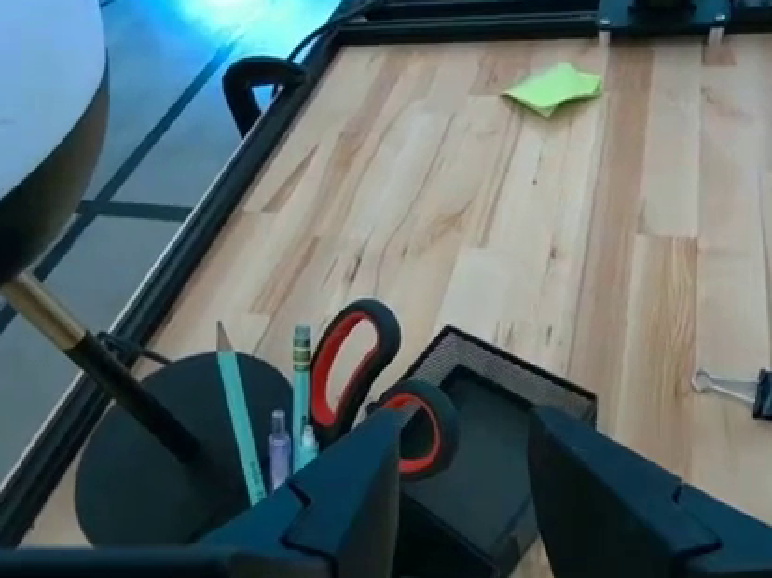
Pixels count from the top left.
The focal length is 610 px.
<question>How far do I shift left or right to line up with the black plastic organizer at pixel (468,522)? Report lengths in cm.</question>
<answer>2.1 cm to the right</answer>
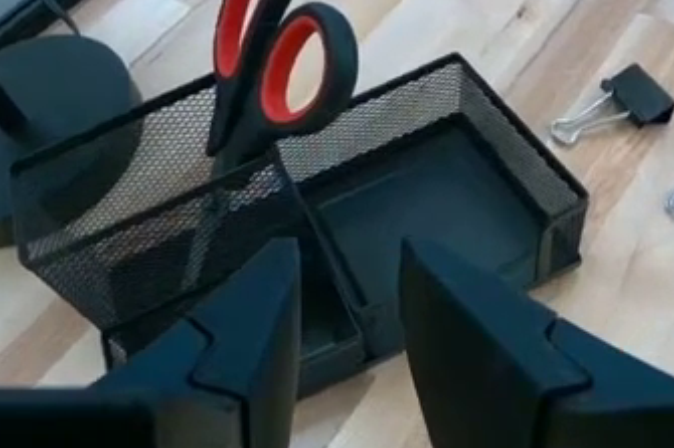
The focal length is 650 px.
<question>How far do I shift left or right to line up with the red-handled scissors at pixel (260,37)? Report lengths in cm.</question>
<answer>2.2 cm to the left</answer>
